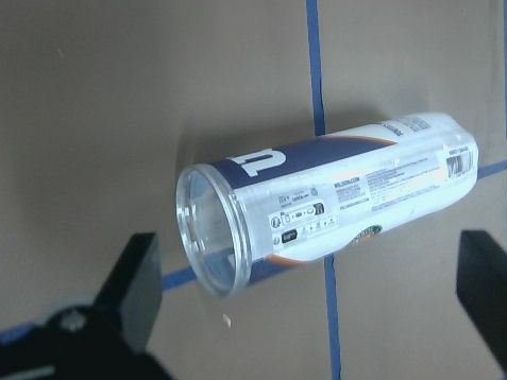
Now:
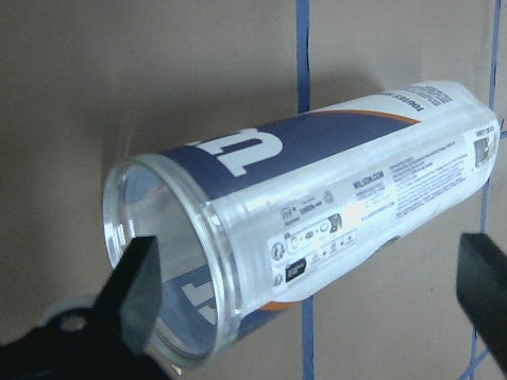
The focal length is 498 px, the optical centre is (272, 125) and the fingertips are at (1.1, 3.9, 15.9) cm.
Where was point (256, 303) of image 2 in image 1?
[261, 254]
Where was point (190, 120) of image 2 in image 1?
[235, 146]
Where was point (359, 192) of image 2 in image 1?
[338, 190]
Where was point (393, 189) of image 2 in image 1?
[368, 189]
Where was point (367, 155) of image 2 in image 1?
[347, 166]
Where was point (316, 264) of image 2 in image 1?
[305, 235]
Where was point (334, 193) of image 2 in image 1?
[318, 189]
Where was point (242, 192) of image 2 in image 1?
[253, 186]
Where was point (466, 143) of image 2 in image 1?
[438, 159]
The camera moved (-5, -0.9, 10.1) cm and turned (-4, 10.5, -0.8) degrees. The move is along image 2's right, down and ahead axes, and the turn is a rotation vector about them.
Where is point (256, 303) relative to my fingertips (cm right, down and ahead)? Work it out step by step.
Match in image 1: (261, 254)
Lens distortion: small
With the camera's turn undone = (261, 254) rotated by (4, -10.5, 0.8) degrees = (168, 219)
Shift in x = 168 − 256 = -88 px
Pixels from centre = 168 − 272 = -104 px
Depth = (focal length × move right − pixels from centre × move ahead) ÷ shift = (498 × (-5) − (-104) × 10.1) ÷ (-88) = (-2490 − (-1050.4)) ÷ (-88) = -1439.6 ÷ (-88) = 16.4 cm
Right of the camera = (x − centre x) × depth ÷ focal length = (256 − 272) × 16.4 ÷ 498 = -0.5 cm
Down from the camera = (y − centre y) × depth ÷ focal length = (303 − 125) × 16.4 ÷ 498 = 5.9 cm
From the fingertips = (right, down, depth) − fingertips = (-0.5, 5.9, 16.4) − (1.1, 3.9, 15.9) = (-1.6, 2.0, 0.5) cm
Between the fingers? no
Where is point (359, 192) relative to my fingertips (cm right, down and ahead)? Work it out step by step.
Match in image 1: (338, 190)
Lens distortion: small
With the camera's turn undone = (338, 190) rotated by (4, -10.5, 0.8) degrees = (246, 155)
Shift in x = 246 − 359 = -113 px
Pixels from centre = 246 − 272 = -26 px
Depth = (focal length × move right − pixels from centre × move ahead) ÷ shift = (498 × (-5) − (-26) × 10.1) ÷ (-113) = (-2490 − (-262.6)) ÷ (-113) = -2227.4 ÷ (-113) = 19.7 cm
Right of the camera = (x − centre x) × depth ÷ focal length = (359 − 272) × 19.7 ÷ 498 = 3.4 cm
Down from the camera = (y − centre y) × depth ÷ focal length = (192 − 125) × 19.7 ÷ 498 = 2.7 cm
From the fingertips = (right, down, depth) − fingertips = (3.4, 2.7, 19.7) − (1.1, 3.9, 15.9) = (2.3, -1.2, 3.8) cm
Between the fingers? no
